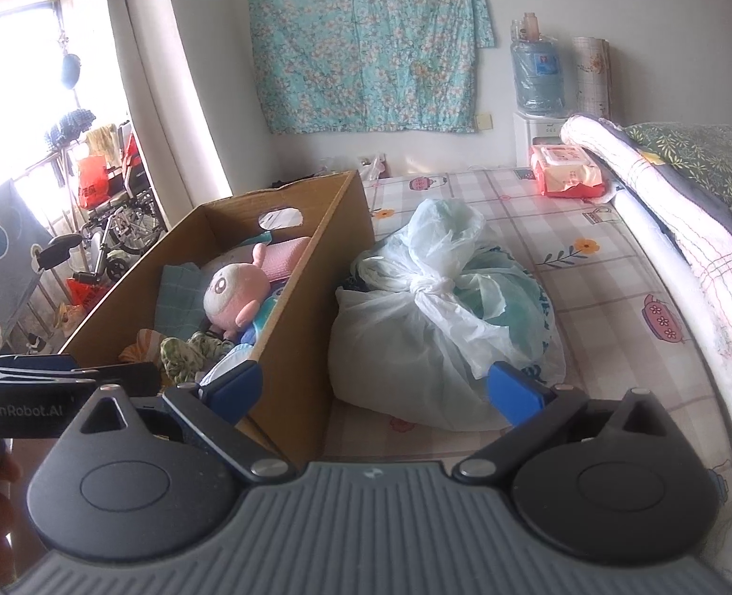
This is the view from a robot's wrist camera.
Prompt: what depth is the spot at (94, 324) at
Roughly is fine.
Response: 0.3 m

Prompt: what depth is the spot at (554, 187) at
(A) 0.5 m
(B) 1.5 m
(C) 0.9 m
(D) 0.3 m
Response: A

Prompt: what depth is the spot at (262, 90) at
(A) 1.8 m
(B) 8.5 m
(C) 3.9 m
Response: A

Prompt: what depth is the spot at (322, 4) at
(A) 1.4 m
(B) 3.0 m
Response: A

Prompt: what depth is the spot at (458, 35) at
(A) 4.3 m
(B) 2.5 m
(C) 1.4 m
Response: C

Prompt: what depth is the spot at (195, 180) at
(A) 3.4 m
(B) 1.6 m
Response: B

